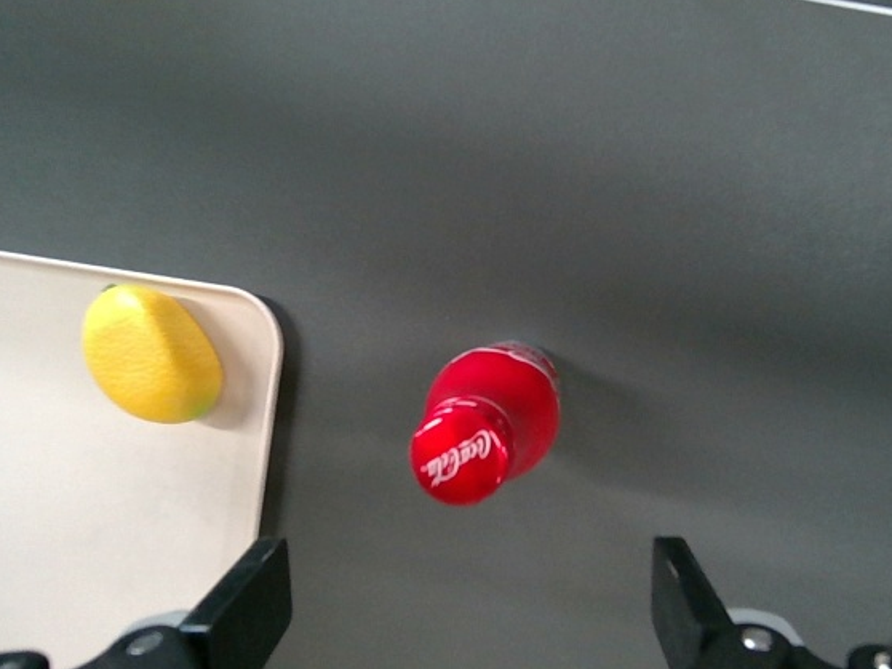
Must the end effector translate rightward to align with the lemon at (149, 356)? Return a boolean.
false

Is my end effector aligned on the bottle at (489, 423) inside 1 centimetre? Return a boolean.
false

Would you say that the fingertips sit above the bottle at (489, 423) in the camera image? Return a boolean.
false

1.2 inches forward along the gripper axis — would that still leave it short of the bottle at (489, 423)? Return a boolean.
false

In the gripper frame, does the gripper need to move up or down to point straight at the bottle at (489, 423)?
up

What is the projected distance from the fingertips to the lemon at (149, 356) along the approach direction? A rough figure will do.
6 inches

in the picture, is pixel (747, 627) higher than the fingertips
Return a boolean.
false

